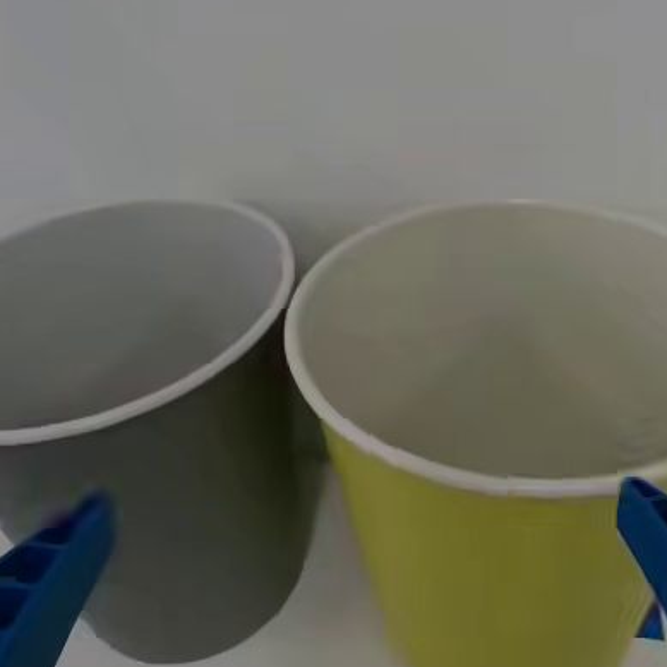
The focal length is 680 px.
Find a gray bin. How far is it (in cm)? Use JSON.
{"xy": [167, 530], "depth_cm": 32.5}
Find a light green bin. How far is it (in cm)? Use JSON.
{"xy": [491, 599], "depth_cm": 27.8}
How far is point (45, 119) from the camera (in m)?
0.402
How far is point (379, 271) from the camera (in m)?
0.369
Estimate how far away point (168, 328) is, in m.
0.457
